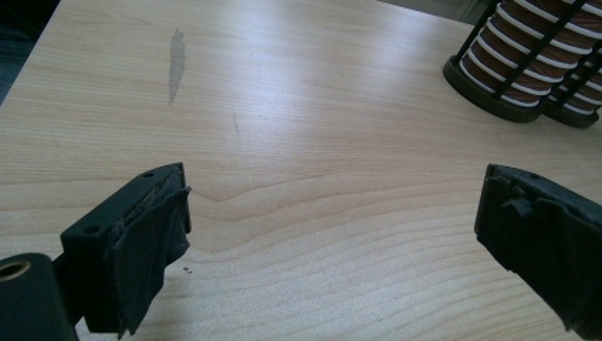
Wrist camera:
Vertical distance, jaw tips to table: 1.4 inches
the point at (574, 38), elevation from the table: 3.1 inches
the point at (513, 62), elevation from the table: 1.8 inches
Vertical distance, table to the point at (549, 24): 3.2 inches
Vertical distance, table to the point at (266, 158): 0.0 inches
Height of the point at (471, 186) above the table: 0.0 inches
